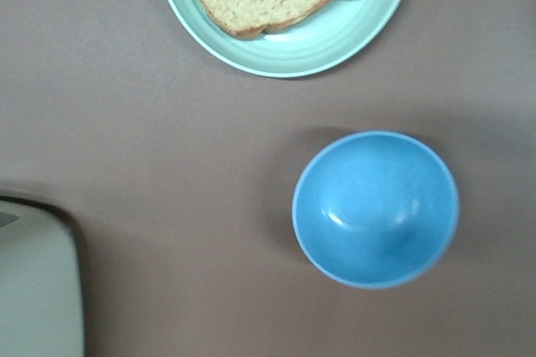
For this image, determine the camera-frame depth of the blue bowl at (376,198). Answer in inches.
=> 15 inches
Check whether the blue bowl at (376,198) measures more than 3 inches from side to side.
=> Yep
